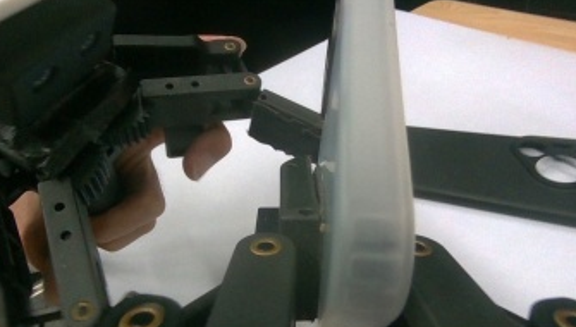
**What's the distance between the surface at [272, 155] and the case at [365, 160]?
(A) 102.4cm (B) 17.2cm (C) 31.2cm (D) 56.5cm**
(C) 31.2cm

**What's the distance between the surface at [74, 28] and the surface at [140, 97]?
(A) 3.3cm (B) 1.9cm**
(A) 3.3cm

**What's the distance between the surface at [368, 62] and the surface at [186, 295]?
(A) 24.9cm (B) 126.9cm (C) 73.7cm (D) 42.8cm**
(A) 24.9cm

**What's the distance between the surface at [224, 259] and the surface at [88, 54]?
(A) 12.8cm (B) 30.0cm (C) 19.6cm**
(C) 19.6cm

